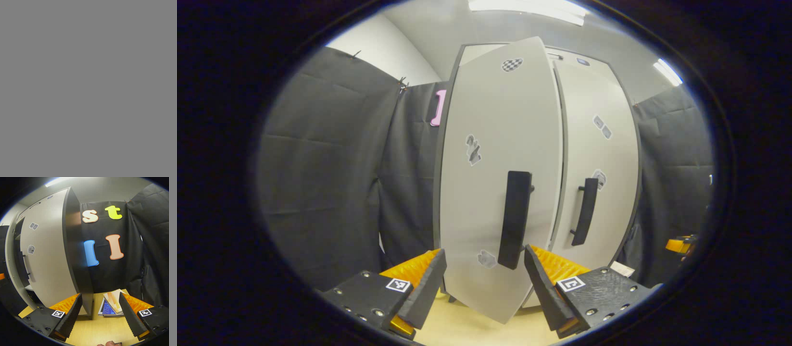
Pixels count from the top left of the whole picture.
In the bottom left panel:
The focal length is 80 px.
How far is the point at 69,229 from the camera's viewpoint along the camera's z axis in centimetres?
30.5

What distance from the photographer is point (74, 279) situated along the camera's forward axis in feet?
0.978

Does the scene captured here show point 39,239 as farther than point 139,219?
No

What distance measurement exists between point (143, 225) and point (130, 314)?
81.0 centimetres

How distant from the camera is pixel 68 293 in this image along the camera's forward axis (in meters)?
0.311

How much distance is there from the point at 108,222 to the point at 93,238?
282 mm

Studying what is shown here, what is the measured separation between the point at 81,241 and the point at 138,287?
862 millimetres

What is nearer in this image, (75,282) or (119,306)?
(75,282)

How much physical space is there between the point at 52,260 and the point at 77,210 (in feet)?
1.435

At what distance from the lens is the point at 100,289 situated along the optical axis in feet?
2.636

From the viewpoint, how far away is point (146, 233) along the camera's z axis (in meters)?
0.484

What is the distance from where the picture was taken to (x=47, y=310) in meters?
0.071

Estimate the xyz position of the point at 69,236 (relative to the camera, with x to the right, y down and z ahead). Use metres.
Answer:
(-0.068, -0.119, 0.303)

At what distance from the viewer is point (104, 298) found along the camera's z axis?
1.769 ft

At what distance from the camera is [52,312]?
0.221 ft

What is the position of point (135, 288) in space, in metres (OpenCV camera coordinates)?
(0.606, 0.383, 0.703)

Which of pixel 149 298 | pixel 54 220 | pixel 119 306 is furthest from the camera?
pixel 149 298

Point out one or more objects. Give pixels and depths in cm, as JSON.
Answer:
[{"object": "shoe cabinet", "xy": [74, 254], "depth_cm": 33.7}]
